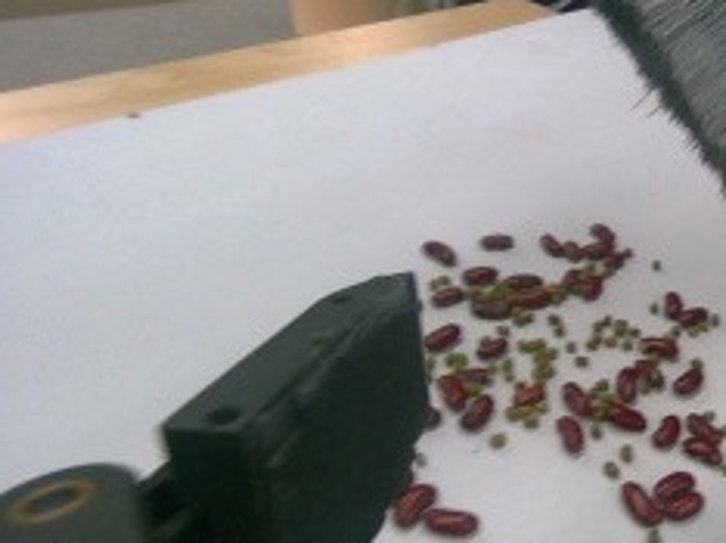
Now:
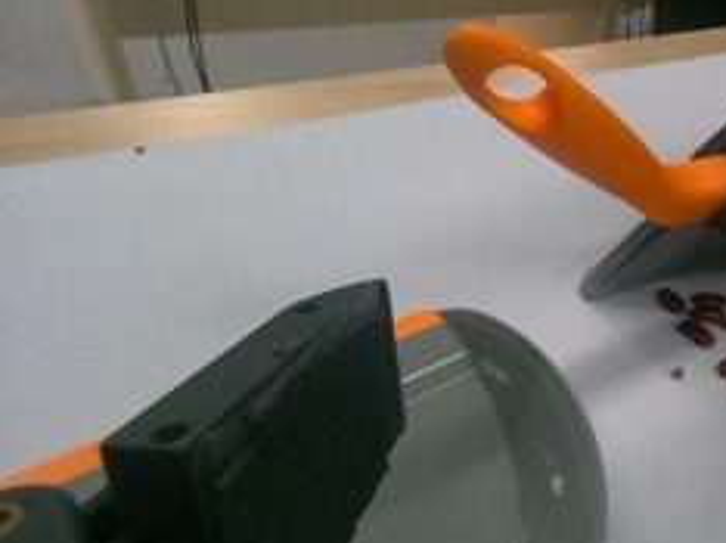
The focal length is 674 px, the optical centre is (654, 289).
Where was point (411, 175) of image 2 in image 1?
out of view
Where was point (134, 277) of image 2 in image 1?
out of view
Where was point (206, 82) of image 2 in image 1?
out of view
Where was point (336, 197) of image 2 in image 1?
out of view
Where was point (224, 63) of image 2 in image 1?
out of view
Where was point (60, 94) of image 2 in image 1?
out of view
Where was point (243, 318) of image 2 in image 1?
out of view
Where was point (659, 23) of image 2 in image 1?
out of view
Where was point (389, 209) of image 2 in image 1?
out of view
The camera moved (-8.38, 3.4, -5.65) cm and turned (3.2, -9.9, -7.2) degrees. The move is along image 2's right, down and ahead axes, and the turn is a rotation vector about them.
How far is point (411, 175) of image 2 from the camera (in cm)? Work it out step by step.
In image 1: out of view, so can't triangulate
Depth by eye ≈ 35.1 cm
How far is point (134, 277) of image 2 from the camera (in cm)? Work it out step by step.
In image 1: out of view, so can't triangulate
Depth by eye ≈ 25.6 cm
